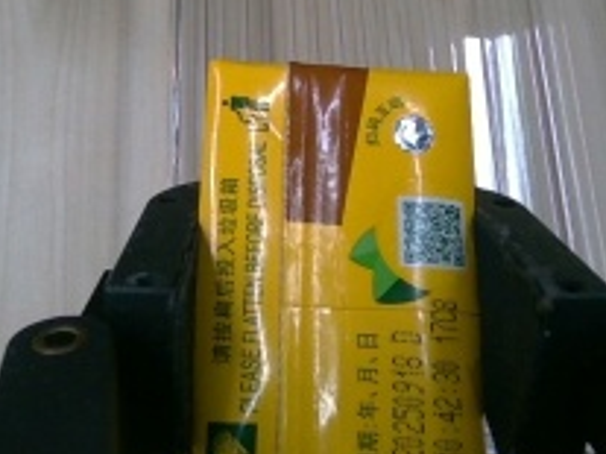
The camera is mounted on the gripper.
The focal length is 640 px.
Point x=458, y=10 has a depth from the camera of 28.5 cm.
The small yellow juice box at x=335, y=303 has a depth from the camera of 7.3 cm.
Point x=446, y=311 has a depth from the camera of 7.5 cm.
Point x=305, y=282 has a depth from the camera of 7.3 cm.
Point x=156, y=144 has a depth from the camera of 26.3 cm.
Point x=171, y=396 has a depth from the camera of 6.5 cm.
